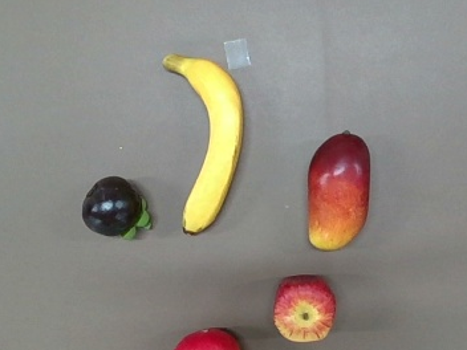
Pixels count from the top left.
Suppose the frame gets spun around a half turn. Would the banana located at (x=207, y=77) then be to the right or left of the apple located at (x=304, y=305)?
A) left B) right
B
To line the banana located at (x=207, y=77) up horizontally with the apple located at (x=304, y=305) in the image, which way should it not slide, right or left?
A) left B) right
A
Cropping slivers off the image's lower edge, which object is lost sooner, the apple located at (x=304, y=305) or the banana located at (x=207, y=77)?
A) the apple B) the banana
A
